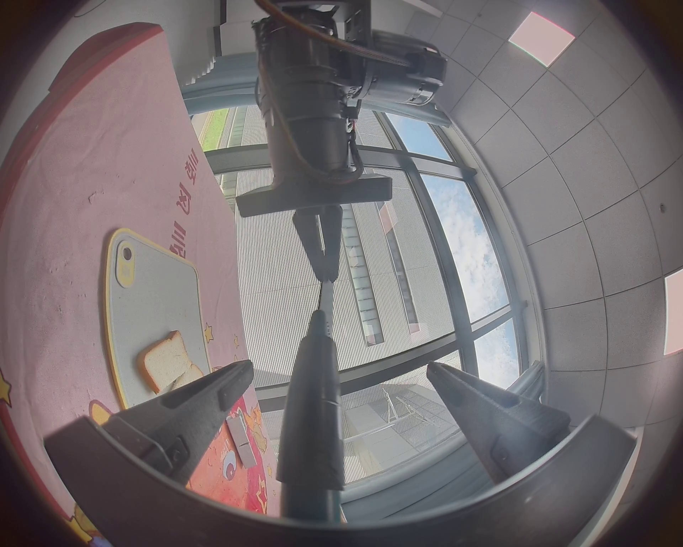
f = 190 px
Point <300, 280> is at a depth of 1060 mm.
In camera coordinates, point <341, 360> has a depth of 975 mm.
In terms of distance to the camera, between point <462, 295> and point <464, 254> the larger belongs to point <464, 254>.
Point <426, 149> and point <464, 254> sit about 1167 mm from each other.
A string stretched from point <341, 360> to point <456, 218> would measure 1496 mm.
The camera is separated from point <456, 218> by 1450 mm.
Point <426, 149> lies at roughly 1591 mm from the camera.
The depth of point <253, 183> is 1158 mm.
